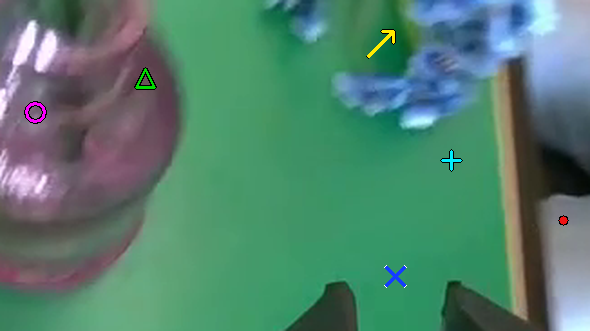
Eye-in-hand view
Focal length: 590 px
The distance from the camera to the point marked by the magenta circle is 11.8 cm.
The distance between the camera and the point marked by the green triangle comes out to 13.3 cm.
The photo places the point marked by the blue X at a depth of 25.9 cm.
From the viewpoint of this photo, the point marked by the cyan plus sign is 29.4 cm away.
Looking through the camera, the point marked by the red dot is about 55.7 cm away.
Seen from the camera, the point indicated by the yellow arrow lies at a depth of 30.6 cm.
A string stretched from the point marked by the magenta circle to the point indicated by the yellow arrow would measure 22.2 cm.
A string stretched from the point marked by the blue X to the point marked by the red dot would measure 37.1 cm.
